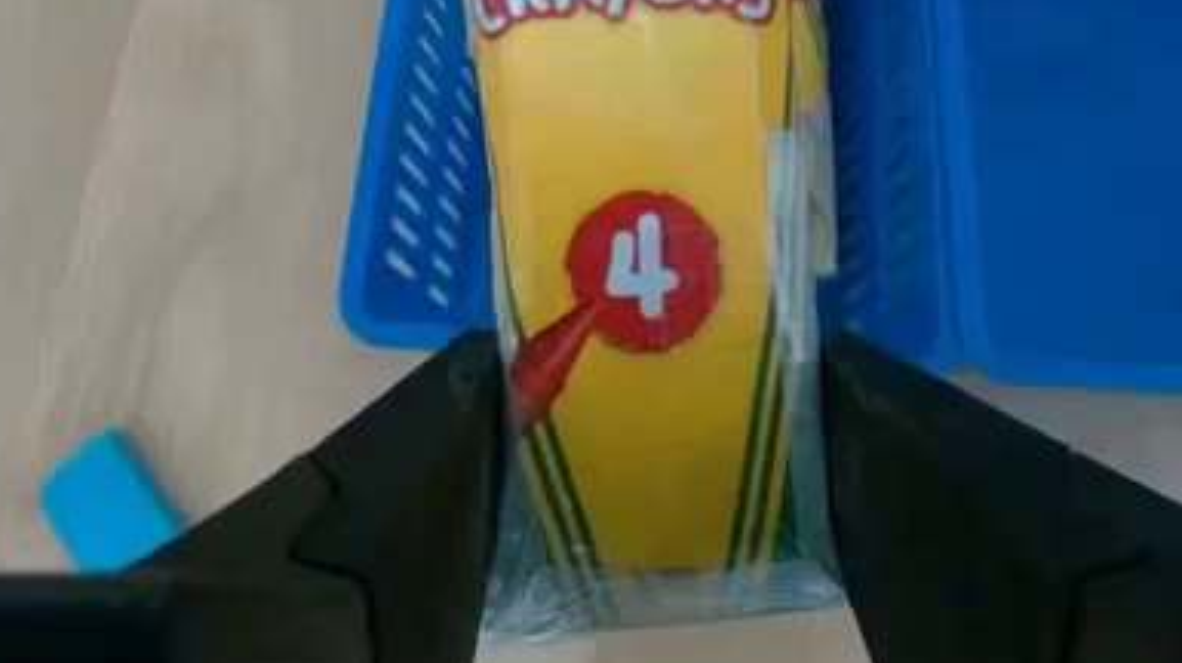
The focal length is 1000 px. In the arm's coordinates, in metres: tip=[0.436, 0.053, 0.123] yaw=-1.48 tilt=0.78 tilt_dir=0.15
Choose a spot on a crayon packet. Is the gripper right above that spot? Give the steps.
Crayon packet: pixel (627, 151)
Where the gripper would land: (646, 360)
Error right in the picture ≈ -0.002 m
Error up in the picture ≈ 0.013 m
Picture right, in the arm's axes = (cos(yaw), sin(yaw)) = (cos(-1.48), sin(-1.48)) = (0.091, -0.996)
Picture up, in the arm's axes = (-sin(yaw), cos(yaw)) = (0.996, 0.091)
Move = error right × picture right + error up × picture up = -0.002 × (0.091, -0.996) + 0.013 × (0.996, 0.091) = (0.013, 0.003) m
Goal = tip + move = (0.436, 0.053) + (0.013, 0.003) = (0.449, 0.056) m
Distance to move = √(0.013² + 0.003²) = 0.013 m
Lined up (within 0.02 m)? 0.013 < 0.02, so yes
